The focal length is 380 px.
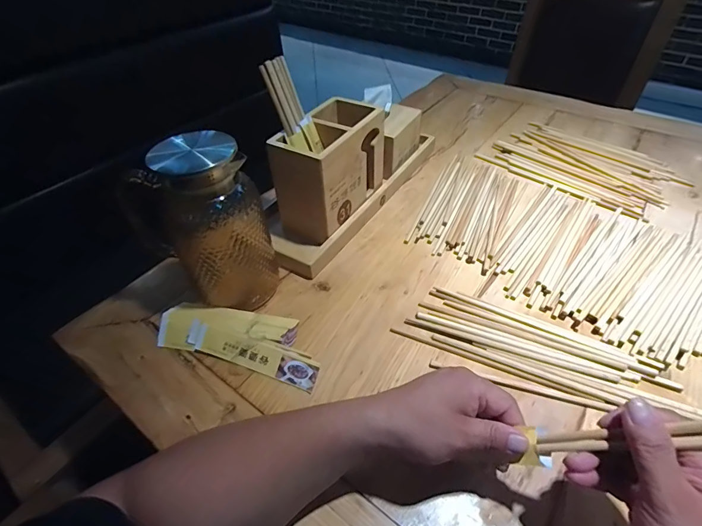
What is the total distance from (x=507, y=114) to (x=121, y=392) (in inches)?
35.76

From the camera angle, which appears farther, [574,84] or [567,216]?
[574,84]

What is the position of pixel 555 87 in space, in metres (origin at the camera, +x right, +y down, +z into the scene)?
(0.757, -0.649, 1.421)

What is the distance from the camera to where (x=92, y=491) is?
0.292m

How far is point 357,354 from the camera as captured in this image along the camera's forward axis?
452 mm

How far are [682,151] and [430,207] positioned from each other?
54.4cm

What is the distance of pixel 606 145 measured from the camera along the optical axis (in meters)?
0.770

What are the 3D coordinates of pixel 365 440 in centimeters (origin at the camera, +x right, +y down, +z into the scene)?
(1.1, 13.8, 30.0)

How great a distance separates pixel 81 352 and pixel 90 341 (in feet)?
0.051

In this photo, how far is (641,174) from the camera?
27.36 inches

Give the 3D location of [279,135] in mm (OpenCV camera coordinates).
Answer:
(-95, -170, 509)

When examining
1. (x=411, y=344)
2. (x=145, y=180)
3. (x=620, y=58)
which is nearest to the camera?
(x=145, y=180)

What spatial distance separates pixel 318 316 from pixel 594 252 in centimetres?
40.3

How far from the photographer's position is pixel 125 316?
0.497 m

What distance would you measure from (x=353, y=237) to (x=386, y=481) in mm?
341

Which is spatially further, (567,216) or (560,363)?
(567,216)

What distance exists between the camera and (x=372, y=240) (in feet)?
1.951

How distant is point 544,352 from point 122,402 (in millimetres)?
471

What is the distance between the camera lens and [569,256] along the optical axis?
0.546 meters

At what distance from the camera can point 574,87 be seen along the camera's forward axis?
140.3 centimetres

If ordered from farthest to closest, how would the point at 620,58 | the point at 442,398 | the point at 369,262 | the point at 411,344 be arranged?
the point at 620,58
the point at 369,262
the point at 411,344
the point at 442,398

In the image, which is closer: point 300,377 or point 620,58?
point 300,377

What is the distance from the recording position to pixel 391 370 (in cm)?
43.6
